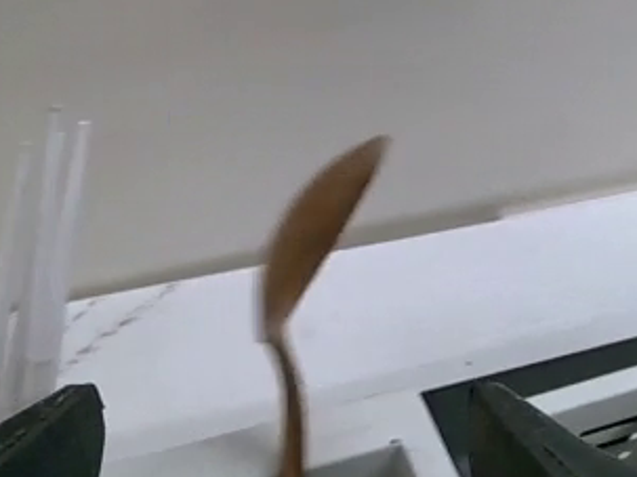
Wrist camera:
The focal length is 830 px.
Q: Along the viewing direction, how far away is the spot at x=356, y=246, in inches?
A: It's roughly 16.8 in from the lens.
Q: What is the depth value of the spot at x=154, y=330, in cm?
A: Around 38.5 cm.
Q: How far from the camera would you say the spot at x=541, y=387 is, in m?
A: About 0.217 m from the camera.
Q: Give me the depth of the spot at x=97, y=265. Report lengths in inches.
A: Its depth is about 15.3 in.
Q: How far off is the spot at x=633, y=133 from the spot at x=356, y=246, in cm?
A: Looks like 15.7 cm.
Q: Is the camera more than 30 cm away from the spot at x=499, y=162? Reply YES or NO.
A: YES.
